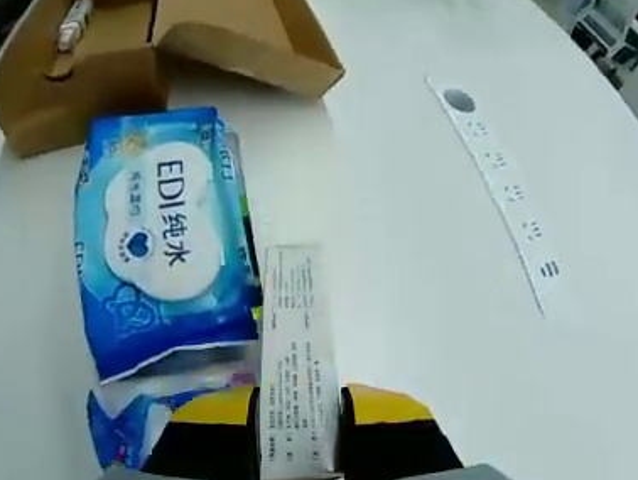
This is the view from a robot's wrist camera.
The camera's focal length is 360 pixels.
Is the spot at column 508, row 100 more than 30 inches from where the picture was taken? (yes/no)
no
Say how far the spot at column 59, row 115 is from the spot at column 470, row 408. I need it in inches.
I get 15.2 inches.
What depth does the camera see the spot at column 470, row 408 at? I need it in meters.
Around 0.218 meters.
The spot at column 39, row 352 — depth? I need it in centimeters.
Around 18.1 centimeters.
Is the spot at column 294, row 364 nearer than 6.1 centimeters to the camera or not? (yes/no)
no
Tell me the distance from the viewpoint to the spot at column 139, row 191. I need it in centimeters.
Its depth is about 20.5 centimeters.
